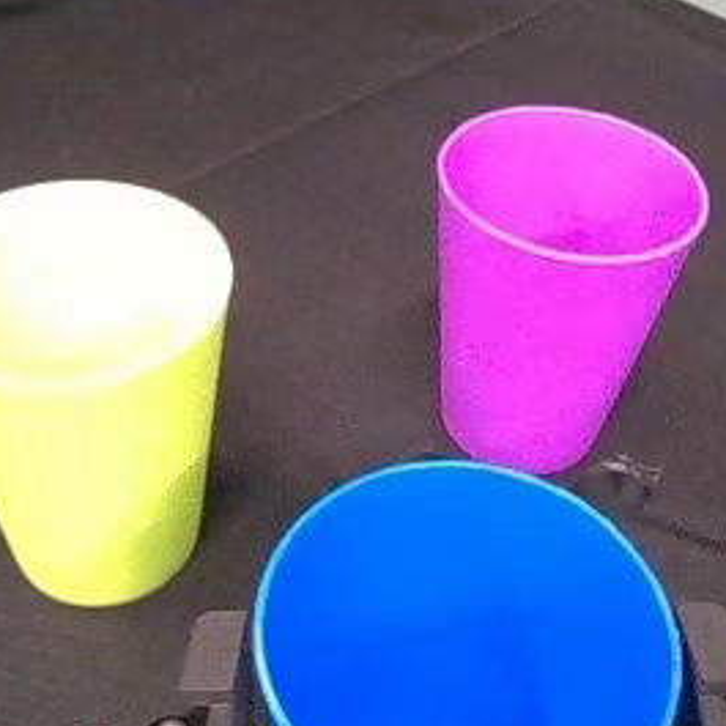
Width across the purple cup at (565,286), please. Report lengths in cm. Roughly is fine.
6 cm.
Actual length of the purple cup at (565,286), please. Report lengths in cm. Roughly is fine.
9 cm.
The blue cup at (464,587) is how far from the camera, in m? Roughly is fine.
0.19 m.
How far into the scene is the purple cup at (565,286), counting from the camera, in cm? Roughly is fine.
24 cm.
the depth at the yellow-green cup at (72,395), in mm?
189 mm.
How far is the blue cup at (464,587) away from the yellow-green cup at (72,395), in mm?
76 mm.
